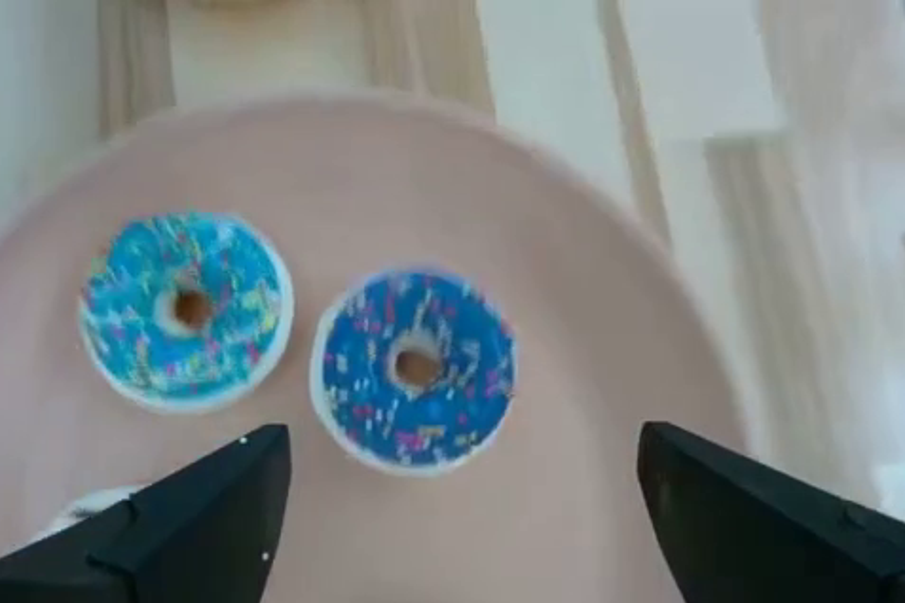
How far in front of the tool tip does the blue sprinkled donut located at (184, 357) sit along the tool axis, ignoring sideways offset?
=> 21 mm along the approach axis.
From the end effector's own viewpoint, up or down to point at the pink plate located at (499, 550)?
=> Down, as the camera sees it.
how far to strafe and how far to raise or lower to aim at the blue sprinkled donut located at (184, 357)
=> 57 mm to the left and 11 mm up, roughly.
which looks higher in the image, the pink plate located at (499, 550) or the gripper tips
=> The gripper tips are higher in the image.
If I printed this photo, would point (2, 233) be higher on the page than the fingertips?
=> Yes.
